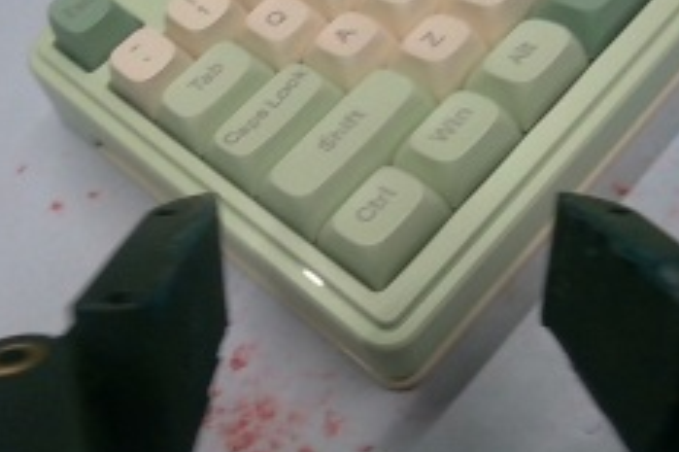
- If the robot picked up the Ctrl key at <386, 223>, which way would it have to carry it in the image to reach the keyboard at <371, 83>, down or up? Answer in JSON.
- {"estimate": "up"}
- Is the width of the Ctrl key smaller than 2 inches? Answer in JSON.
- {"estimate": true}
